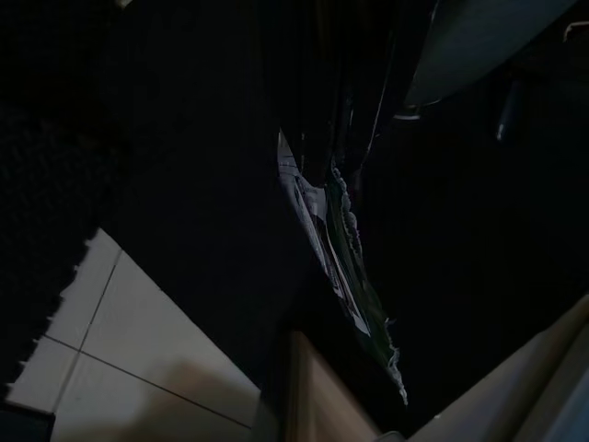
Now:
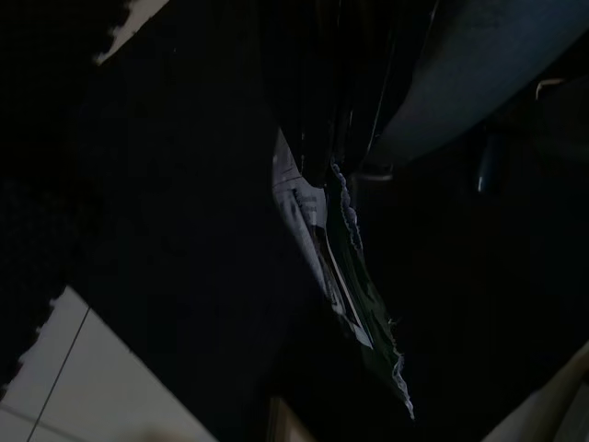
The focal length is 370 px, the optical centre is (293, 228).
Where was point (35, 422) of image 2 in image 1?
[78, 350]
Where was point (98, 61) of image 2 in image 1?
[122, 5]
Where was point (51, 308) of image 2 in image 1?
[87, 247]
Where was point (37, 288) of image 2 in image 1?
[73, 229]
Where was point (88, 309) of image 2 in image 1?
[120, 251]
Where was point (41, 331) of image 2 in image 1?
[79, 270]
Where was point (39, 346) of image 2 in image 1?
[77, 283]
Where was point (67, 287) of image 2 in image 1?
[99, 229]
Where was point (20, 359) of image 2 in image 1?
[61, 294]
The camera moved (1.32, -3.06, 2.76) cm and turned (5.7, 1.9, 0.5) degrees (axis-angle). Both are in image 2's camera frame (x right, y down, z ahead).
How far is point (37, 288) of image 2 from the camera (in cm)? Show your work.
In image 1: (73, 229)
Lens distortion: small
Without the rotation = (73, 229) rotated by (-5.7, -1.9, -0.5) degrees = (55, 268)
Shift in y = 268 - 288 = -20 px
Pixels from centre = 268 - 228 = 40 px
Depth = (focal length * move down - pixels from centre * move ahead) / shift = (370 * (-3.06) - 40 * 2.76) / (-20) = (-1132.2 - 110.4) / (-20) = -1242.6 / (-20) = 62.1 cm
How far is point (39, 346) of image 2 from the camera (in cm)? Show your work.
In image 1: (77, 283)
Lens distortion: small
Without the rotation = (77, 283) rotated by (-5.7, -1.9, -0.5) degrees = (56, 325)
Shift in y = 325 - 346 = -21 px
Pixels from centre = 325 - 228 = 97 px
Depth = (focal length * move down - pixels from centre * move ahead) / shift = (370 * (-3.06) - 97 * 2.76) / (-21) = (-1132.2 - 267.72) / (-21) = -1399.92 / (-21) = 66.7 cm
